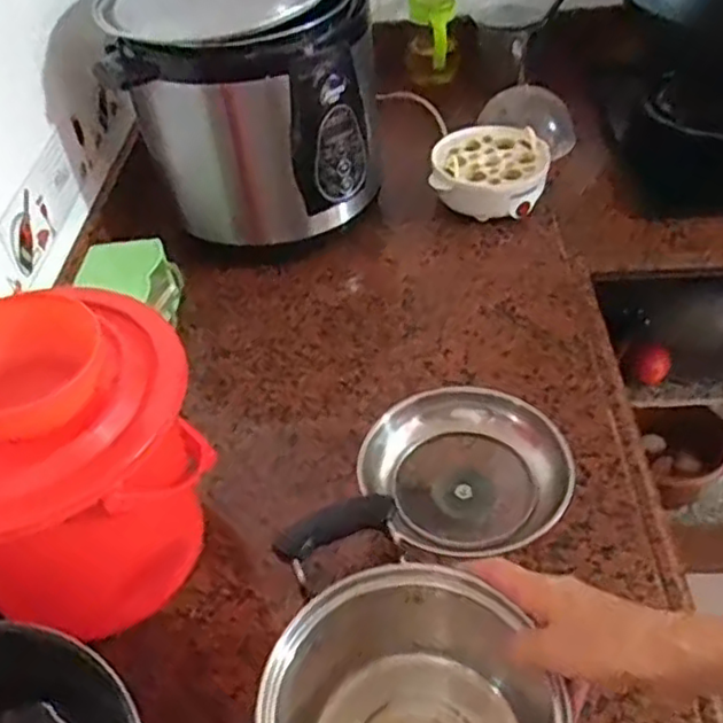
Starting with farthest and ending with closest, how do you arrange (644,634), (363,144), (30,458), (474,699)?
(363,144) > (474,699) > (30,458) > (644,634)

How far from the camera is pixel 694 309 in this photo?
3.743 ft

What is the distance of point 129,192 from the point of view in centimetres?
90.4

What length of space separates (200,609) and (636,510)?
1.247 feet

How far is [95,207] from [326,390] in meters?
0.38

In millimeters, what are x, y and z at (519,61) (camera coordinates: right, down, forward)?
(230, -437, 1102)

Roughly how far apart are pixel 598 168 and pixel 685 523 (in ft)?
2.31

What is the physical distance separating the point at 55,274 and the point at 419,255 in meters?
0.41

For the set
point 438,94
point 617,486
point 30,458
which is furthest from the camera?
point 438,94

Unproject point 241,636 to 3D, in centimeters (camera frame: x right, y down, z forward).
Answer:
(-9.6, 22.1, 60.8)

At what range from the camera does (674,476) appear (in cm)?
131.0

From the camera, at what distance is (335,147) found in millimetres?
821

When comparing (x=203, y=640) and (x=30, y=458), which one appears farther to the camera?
(x=203, y=640)

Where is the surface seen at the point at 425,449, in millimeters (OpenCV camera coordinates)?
(56, 77, 661)

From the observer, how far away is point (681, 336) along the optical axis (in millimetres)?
1175

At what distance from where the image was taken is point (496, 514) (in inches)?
24.92

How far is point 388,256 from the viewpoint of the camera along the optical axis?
3.044 ft

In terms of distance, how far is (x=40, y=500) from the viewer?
19.46 inches

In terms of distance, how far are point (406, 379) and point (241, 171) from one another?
0.32 meters

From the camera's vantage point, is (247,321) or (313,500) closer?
(313,500)

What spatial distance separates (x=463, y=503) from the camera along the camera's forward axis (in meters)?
0.64

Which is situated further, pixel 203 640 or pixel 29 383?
pixel 203 640

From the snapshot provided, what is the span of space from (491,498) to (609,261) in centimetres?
38.5
